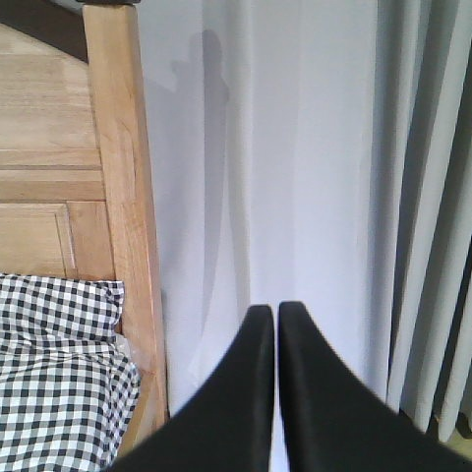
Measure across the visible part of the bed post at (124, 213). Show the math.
Real size ≈ 7.3 cm
Endpoints: (108, 215), (153, 212)
Apparent size = √((153 − 108)² + (215 − 212)²) = 45 px
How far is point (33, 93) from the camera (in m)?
0.73
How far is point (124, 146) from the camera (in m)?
0.75
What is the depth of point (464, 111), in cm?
98.6
